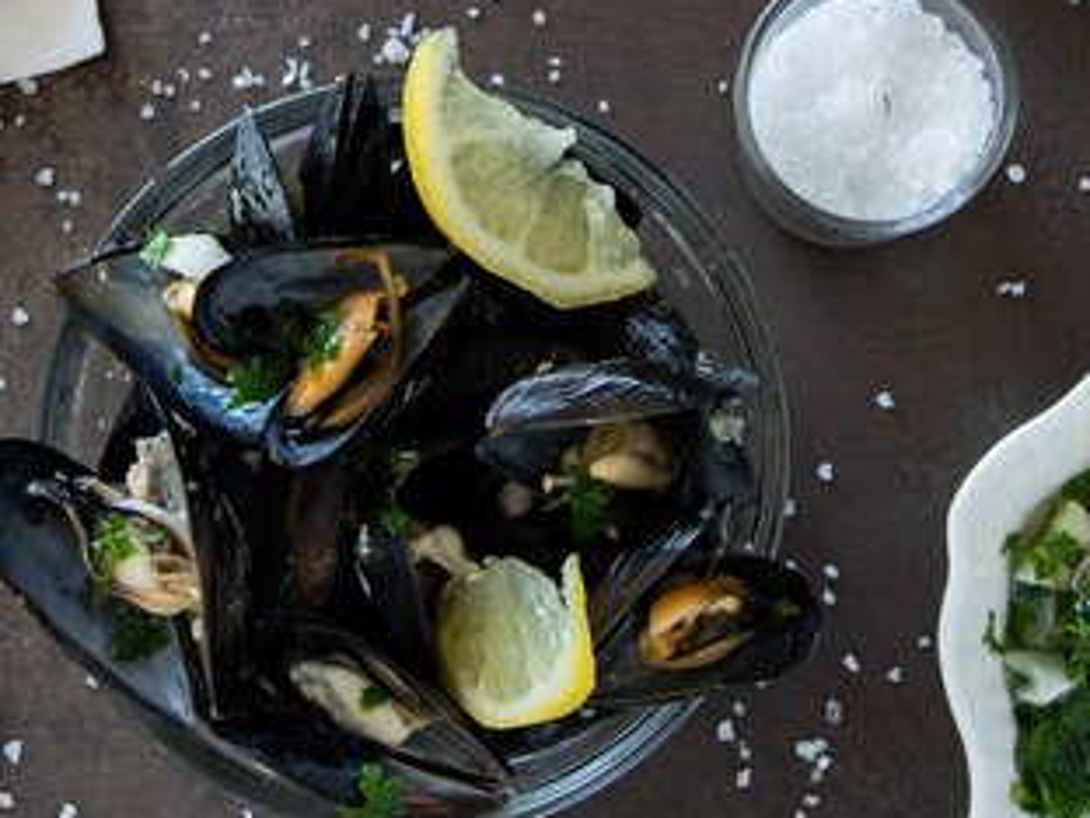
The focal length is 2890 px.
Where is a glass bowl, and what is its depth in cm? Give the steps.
Location: (682, 281)
Endpoints: (47, 442), (787, 435)
Apparent span = sqrt((787 - 47)^2 + (442 - 435)^2) = 740 px
Physical span ≈ 16.2 cm
Distance = focal length * physical span / apparent span = 2890 * 16.2 / 740 = 63.3 cm
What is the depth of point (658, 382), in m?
0.580
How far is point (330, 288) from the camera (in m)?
0.592
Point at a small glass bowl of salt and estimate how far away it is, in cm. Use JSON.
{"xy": [871, 103], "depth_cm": 64.6}
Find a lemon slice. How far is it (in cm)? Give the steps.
Location: (511, 187)
Endpoints: (407, 75), (620, 298)
Apparent span = sqrt((620 - 407)^2 + (298 - 75)^2) = 308 px
Physical span ≈ 6.4 cm
Distance = focal length * physical span / apparent span = 2890 * 6.4 / 308 = 60.1 cm
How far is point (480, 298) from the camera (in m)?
0.617
